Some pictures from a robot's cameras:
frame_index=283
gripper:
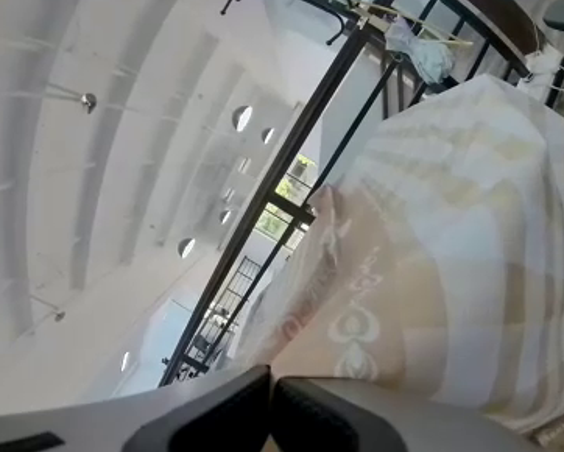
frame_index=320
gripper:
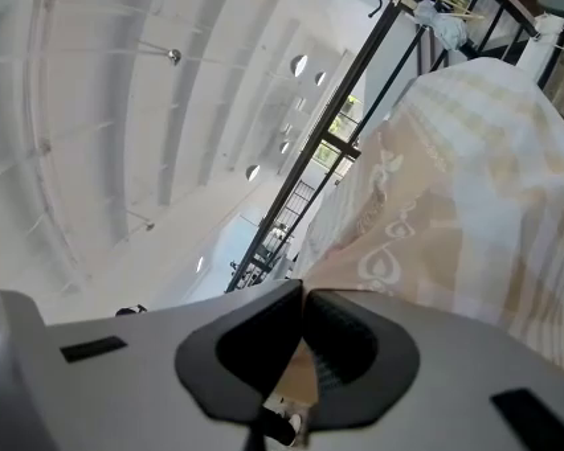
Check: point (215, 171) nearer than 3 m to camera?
No.
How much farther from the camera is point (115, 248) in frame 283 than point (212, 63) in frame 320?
1.16 m.
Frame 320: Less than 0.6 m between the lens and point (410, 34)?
No.
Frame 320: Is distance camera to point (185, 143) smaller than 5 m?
Yes.
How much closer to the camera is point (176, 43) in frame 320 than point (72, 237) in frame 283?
0.91 m.
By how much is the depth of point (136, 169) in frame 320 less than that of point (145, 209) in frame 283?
1.35 m.
